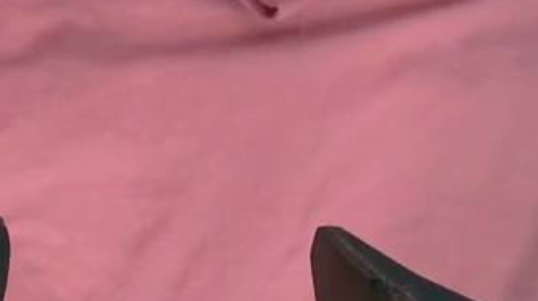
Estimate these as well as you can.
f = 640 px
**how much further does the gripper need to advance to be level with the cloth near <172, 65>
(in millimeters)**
138 mm

